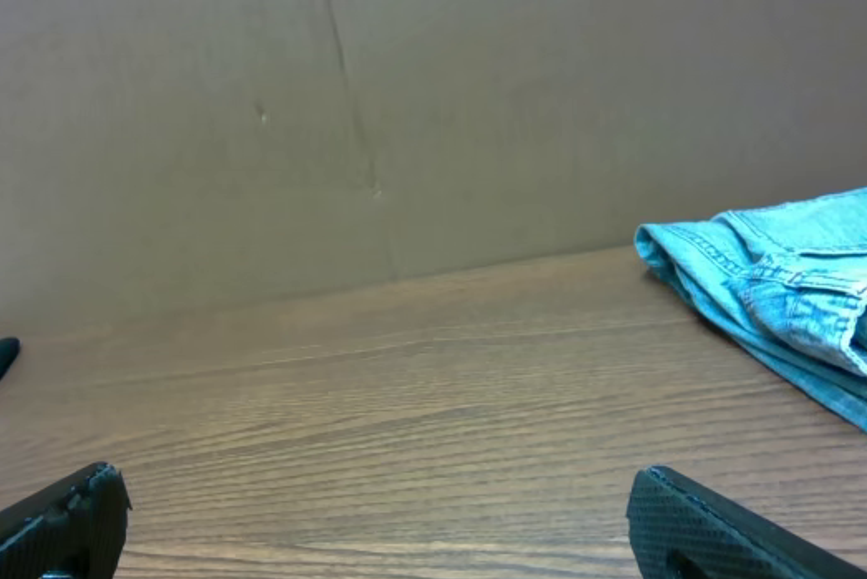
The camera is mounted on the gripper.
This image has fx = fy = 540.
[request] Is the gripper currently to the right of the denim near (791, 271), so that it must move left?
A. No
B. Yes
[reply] A.
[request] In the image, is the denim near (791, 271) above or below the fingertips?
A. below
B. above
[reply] B.
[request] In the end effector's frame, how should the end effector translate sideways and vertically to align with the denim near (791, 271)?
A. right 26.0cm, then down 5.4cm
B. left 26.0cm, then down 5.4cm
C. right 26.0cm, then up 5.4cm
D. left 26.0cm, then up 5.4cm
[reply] A.
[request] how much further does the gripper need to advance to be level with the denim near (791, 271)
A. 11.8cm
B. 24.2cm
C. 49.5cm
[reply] B.
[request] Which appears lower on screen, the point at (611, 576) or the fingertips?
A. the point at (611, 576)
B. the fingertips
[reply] A.
